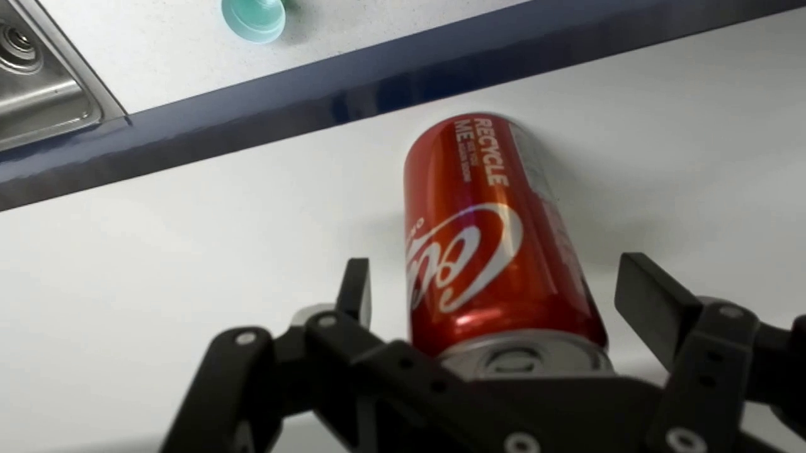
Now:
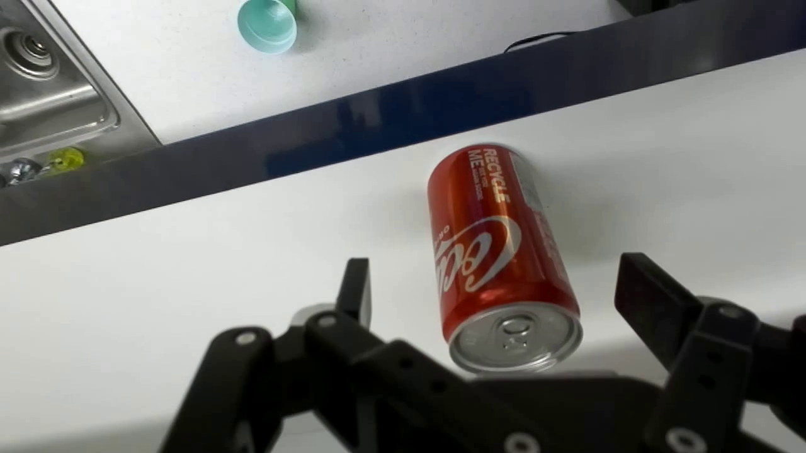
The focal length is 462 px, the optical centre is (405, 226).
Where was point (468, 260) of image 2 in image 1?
[446, 266]
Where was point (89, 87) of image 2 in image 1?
[73, 81]
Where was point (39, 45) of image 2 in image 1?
[23, 38]
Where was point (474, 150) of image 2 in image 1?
[462, 120]
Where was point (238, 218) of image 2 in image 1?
[165, 211]
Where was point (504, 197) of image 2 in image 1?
[499, 179]
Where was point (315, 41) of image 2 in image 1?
[308, 32]
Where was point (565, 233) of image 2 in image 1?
[581, 233]
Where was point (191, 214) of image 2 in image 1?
[106, 204]
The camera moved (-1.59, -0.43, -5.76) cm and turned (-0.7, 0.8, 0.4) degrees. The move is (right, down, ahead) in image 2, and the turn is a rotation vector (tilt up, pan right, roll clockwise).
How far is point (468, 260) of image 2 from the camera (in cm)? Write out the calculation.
Match in image 1: (446, 266)
Lens distortion: small
Without the rotation = (446, 266) rotated by (0.7, -0.8, -0.4) degrees = (440, 260)
Parallax in x = 440 − 468 = -28 px
Pixels from centre = 440 − 405 = 35 px
Depth = (focal length × move right − pixels from centre × move ahead) ÷ parallax = (462 × (-1.59) − 35 × (-5.76)) ÷ (-28) = (-734.58 − (-201.6)) ÷ (-28) = -532.98 ÷ (-28) = 19.0 cm
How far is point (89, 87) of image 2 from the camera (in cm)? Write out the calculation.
Match in image 1: (73, 81)
Lens distortion: small
Without the rotation = (73, 81) rotated by (0.7, -0.8, -0.4) degrees = (61, 76)
Parallax in x = 61 − 89 = -28 px
Pixels from centre = 61 − 405 = -344 px
Depth = (focal length × move right − pixels from centre × move ahead) ÷ parallax = (462 × (-1.59) − (-344) × (-5.76)) ÷ (-28) = (-734.58 − 1981.44) ÷ (-28) = -2716.02 ÷ (-28) = 97.0 cm
